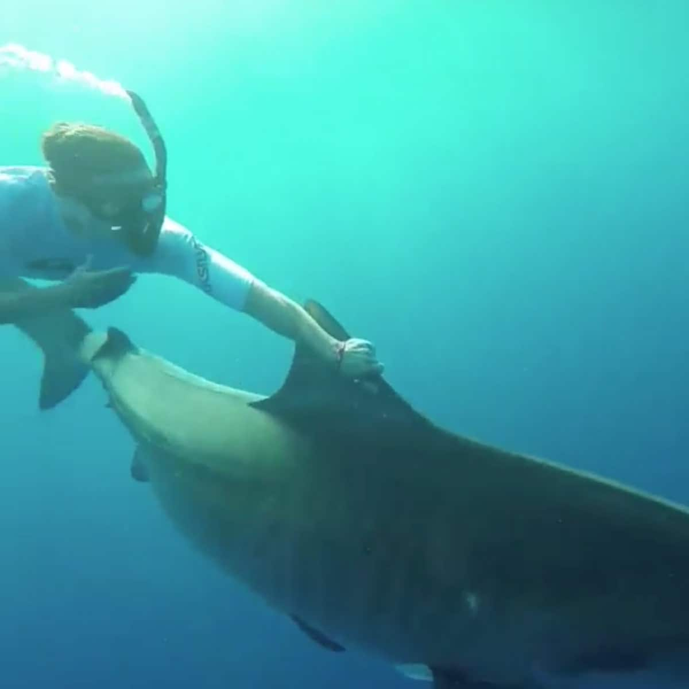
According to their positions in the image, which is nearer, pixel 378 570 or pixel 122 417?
pixel 378 570

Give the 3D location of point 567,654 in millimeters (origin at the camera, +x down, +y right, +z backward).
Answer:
(859, 618, -2418)

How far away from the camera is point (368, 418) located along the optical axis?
2834 millimetres

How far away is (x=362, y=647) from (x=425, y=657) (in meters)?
0.28

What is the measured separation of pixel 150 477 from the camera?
3629 millimetres

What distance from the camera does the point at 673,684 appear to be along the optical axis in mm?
2283

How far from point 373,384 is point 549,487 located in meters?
0.66

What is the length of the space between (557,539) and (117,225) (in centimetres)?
175

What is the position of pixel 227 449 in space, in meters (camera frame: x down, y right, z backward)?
(0.37, -0.41, -3.08)

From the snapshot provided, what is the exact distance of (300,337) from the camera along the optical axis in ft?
9.98

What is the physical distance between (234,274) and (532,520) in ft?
5.11

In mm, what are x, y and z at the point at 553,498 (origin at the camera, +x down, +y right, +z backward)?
(432, 586, -2445)

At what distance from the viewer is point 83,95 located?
27.9 ft

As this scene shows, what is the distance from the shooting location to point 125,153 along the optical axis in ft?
9.47

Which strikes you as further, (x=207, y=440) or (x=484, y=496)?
(x=207, y=440)

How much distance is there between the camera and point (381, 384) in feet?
9.19

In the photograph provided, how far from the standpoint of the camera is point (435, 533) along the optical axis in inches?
103

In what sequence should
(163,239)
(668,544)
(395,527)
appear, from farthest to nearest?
(163,239), (395,527), (668,544)

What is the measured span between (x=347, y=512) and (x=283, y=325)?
2.71 feet

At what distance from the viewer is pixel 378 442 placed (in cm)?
279

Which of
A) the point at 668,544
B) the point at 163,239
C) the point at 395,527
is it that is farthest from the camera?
the point at 163,239

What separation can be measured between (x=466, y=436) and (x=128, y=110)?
24.1 ft

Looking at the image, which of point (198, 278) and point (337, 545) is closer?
point (337, 545)
